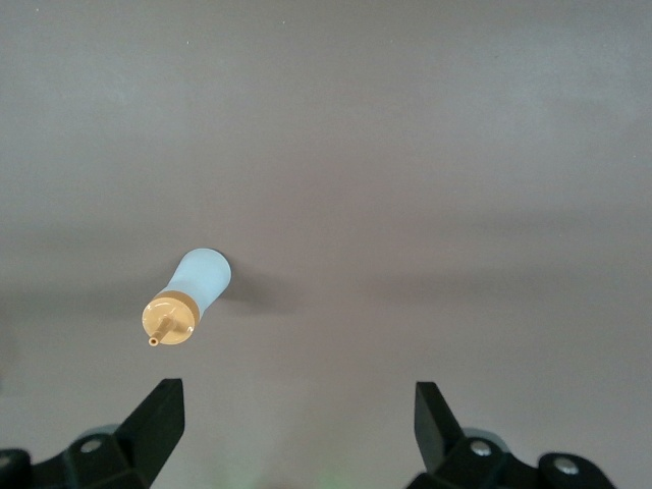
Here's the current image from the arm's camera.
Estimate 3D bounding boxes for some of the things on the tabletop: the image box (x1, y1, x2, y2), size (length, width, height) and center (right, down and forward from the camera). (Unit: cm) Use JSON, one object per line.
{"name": "light blue bottle", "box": [143, 249, 231, 346], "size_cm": [5.8, 5.8, 17.1], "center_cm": [-15.4, 5.3, 46.2]}

